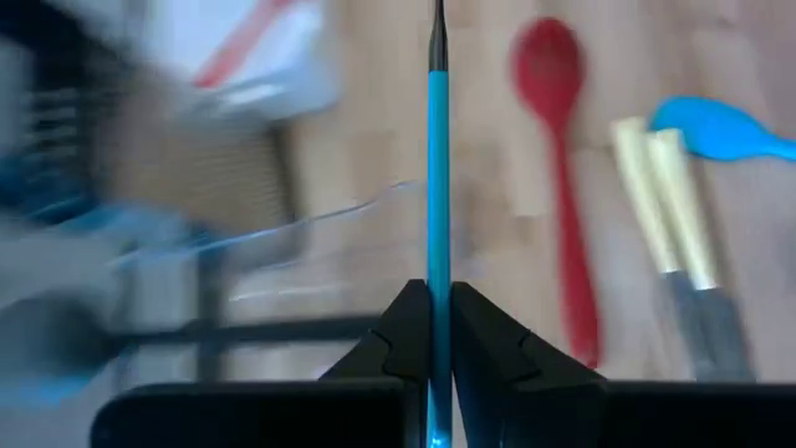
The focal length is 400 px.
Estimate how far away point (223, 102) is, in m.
0.310
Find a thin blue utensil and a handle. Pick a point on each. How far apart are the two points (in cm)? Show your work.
Thin blue utensil: at (725, 136), depth: about 26.9 cm
Handle: at (667, 153), depth: about 27.1 cm
Difference in the image plane: about 4.0 cm
Depth difference = 27.1 - 26.9 = 0.2 cm
Total distance = sqrt(difference in the image plane^2 + depth difference^2) = sqrt(4.0^2 + 0.2^2) = 4.0 cm
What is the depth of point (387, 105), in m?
0.352
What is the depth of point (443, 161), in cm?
11.0
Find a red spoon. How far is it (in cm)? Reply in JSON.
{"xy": [549, 69], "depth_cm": 30.5}
